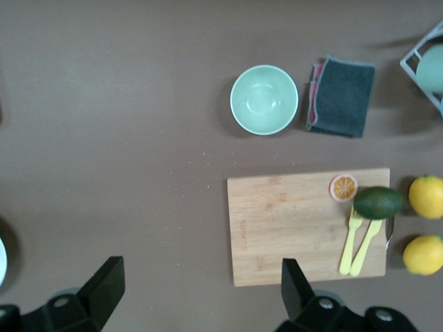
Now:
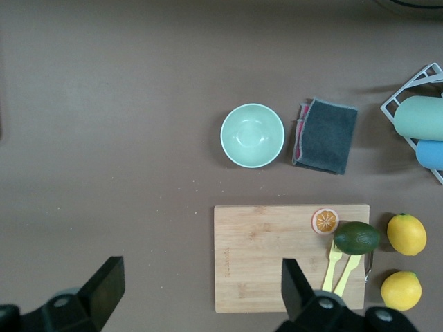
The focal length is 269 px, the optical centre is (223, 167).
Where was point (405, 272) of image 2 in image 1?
[429, 236]
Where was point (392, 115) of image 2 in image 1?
[414, 71]
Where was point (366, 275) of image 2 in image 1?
[387, 241]
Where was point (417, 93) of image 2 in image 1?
[440, 44]
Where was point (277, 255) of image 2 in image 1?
[295, 225]
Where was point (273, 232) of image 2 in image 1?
[290, 201]
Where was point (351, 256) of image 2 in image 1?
[371, 223]
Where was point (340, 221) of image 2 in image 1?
[359, 187]
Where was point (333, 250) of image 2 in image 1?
[352, 217]
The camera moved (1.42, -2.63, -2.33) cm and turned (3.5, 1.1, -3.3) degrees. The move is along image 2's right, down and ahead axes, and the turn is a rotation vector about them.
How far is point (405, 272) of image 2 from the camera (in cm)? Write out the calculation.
In image 1: (429, 236)
Lens distortion: small
Corrected for the turn = (429, 236) rotated by (-3.5, -1.1, 3.3) degrees = (420, 264)
Parallax in x = 420 − 405 = 15 px
Pixels from centre = 420 − 223 = 197 px
Depth = (focal length × move right − pixels from centre × move ahead) / parallax = (269 × 1.42 − 197 × (-2.33)) / 15 = (381.98 − (-459.01)) / 15 = 840.99 / 15 = 56.1 cm
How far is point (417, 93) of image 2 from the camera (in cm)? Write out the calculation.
In image 1: (440, 44)
Lens distortion: small
Corrected for the turn = (440, 44) rotated by (-3.5, -1.1, 3.3) degrees = (433, 77)
Parallax in x = 433 − 417 = 16 px
Pixels from centre = 433 − 223 = 210 px
Depth = (focal length × move right − pixels from centre × move ahead) / parallax = (269 × 1.42 − 210 × (-2.33)) / 16 = (381.98 − (-489.3)) / 16 = 871.28 / 16 = 54.5 cm
